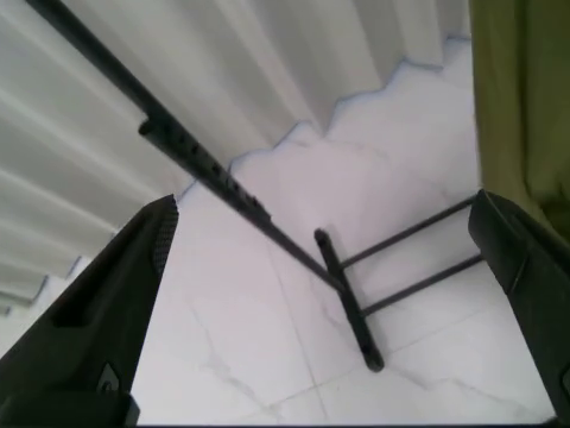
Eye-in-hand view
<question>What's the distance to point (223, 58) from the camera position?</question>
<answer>103.7 centimeters.</answer>
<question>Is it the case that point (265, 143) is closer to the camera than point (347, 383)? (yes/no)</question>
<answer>No.</answer>
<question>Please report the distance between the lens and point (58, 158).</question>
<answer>111.8 centimeters.</answer>
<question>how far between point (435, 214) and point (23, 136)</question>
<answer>111.0 centimeters.</answer>
